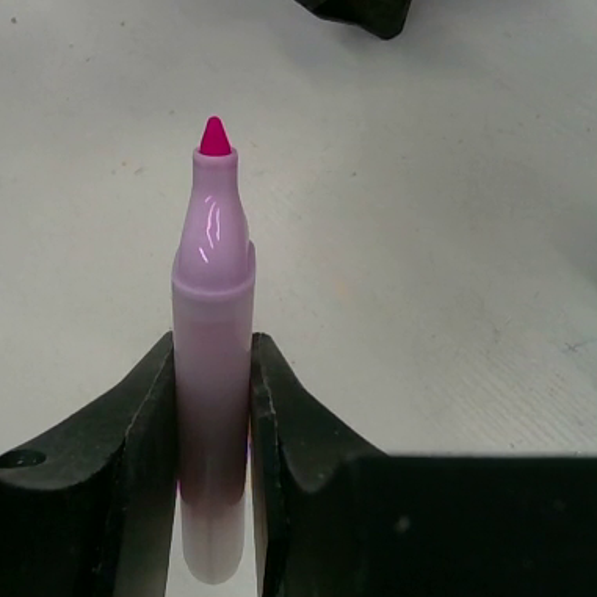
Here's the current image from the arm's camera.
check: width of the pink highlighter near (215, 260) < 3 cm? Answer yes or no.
yes
